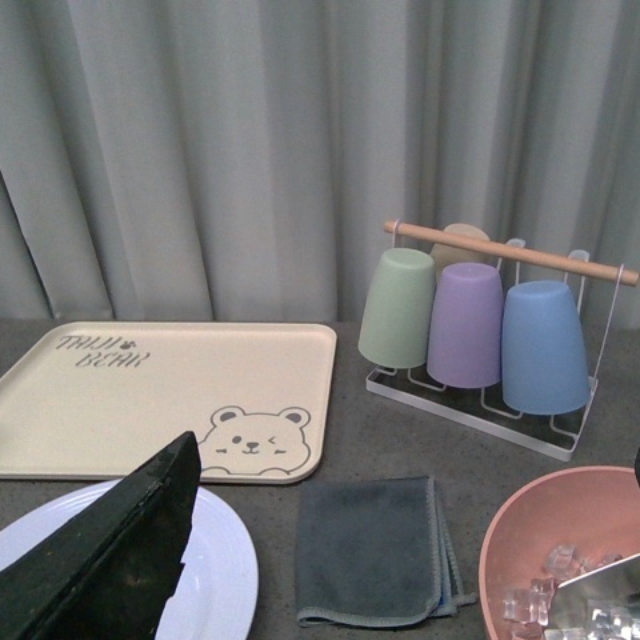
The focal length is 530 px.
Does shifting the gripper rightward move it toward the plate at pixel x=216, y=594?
no
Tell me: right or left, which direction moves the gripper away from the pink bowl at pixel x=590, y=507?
left
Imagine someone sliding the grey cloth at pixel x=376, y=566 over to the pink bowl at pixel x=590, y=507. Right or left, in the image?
right
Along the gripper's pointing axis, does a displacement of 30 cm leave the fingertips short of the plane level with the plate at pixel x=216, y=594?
no
